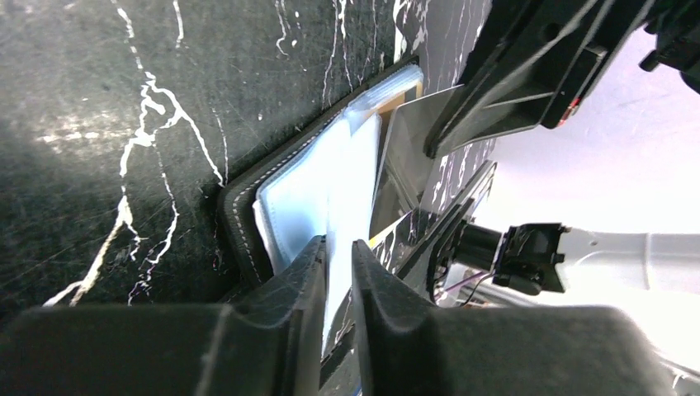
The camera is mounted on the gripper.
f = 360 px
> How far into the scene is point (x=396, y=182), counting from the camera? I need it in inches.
8.2 inches
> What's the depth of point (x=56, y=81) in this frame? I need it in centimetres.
6.9 centimetres
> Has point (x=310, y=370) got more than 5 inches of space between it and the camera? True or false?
False
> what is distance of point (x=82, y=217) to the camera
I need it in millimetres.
80 millimetres
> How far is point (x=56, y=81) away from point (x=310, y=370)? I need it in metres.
0.080 metres
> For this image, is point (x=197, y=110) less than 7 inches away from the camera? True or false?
True
